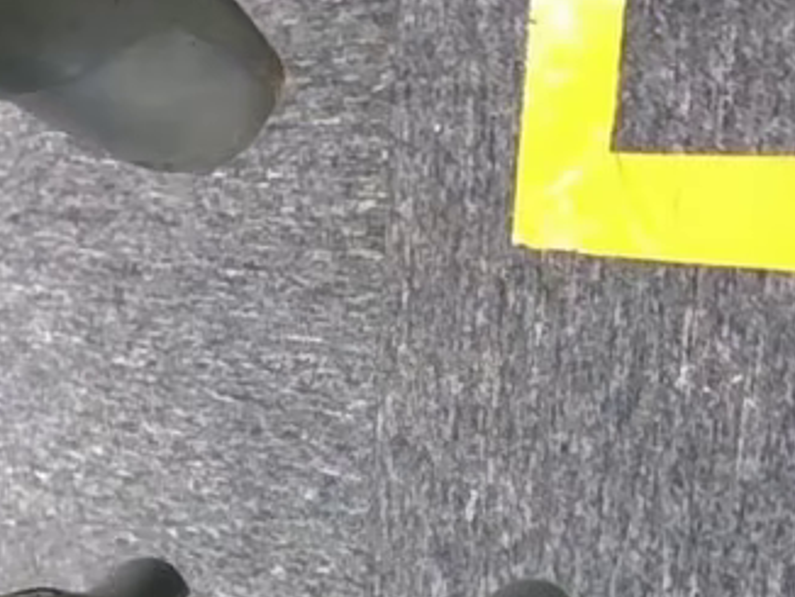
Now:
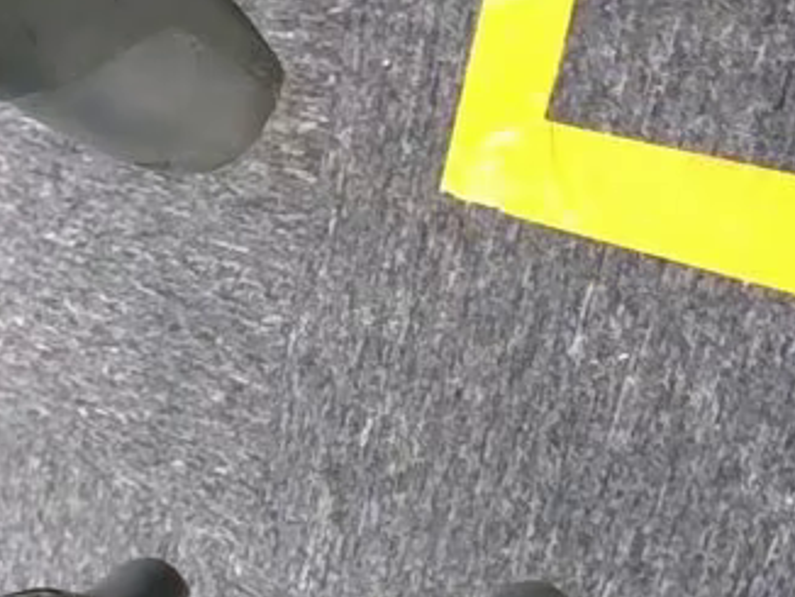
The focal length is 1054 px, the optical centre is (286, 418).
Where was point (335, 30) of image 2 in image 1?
[381, 107]
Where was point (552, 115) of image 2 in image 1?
[617, 147]
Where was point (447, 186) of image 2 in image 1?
[519, 238]
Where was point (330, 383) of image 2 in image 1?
[426, 460]
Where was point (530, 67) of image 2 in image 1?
[586, 105]
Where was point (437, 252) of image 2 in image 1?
[519, 306]
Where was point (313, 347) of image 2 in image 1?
[403, 426]
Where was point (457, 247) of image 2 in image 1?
[539, 297]
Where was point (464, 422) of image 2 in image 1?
[576, 477]
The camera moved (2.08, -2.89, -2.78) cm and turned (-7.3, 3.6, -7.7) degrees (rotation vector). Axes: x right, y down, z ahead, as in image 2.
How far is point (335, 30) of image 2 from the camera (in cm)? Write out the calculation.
In image 1: (381, 107)
Lens distortion: small
Corrected for the turn = (381, 107) rotated by (7.3, -3.6, 7.7) degrees = (369, -31)
Shift in y = -31 − 30 = -61 px
Pixels from centre = -31 − 418 = -449 px
Depth = (focal length × move down − pixels from centre × move ahead) / shift = (1054 × (-2.89) − (-449) × (-2.78)) / (-61) = (-3046.06 − 1248.22) / (-61) = -4294.28 / (-61) = 70.4 cm
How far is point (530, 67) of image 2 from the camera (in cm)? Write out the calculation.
In image 1: (586, 105)
Lens distortion: small
Corrected for the turn = (586, 105) rotated by (7.3, -3.6, 7.7) degrees = (577, 0)
Shift in y = 0 − 67 = -67 px
Pixels from centre = 0 − 418 = -418 px
Depth = (focal length × move down − pixels from centre × move ahead) / shift = (1054 × (-2.89) − (-418) × (-2.78)) / (-67) = (-3046.06 − 1162.04) / (-67) = -4208.1 / (-67) = 62.8 cm
